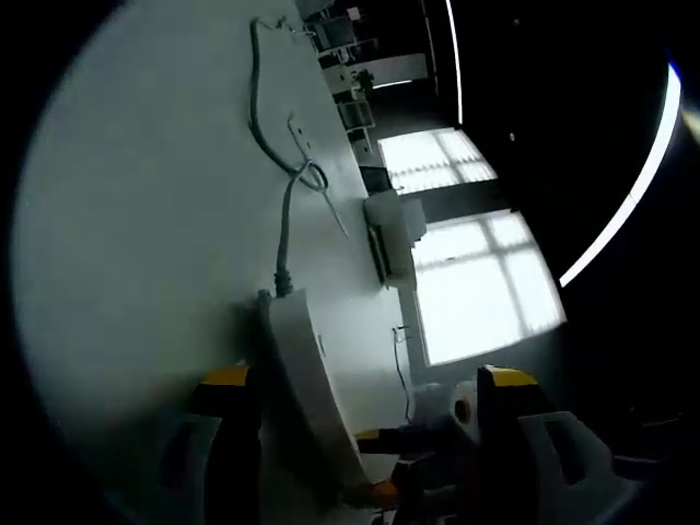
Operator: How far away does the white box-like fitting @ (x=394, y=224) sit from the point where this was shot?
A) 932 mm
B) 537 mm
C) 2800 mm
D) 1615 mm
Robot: A
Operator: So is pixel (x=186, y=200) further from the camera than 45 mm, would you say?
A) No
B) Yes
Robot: B
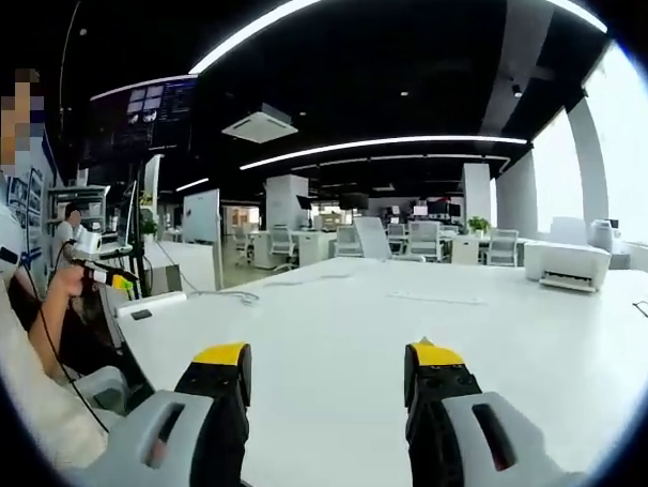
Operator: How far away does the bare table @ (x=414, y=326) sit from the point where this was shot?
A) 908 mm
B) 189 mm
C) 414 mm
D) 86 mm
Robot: C
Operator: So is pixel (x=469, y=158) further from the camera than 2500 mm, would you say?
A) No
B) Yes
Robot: B
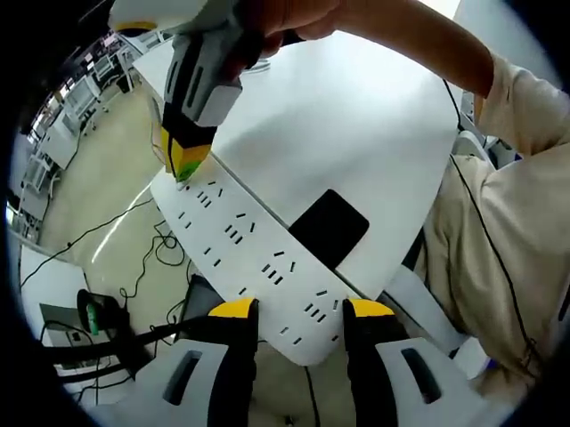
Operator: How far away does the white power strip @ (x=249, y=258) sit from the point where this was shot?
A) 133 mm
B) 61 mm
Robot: A
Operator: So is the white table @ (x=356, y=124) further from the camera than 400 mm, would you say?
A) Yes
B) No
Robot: B
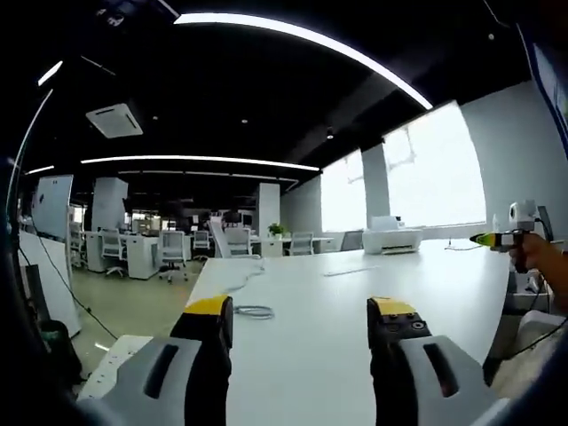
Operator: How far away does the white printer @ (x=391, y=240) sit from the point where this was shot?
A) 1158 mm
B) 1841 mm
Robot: A
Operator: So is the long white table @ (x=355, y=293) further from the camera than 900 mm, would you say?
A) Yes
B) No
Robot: B
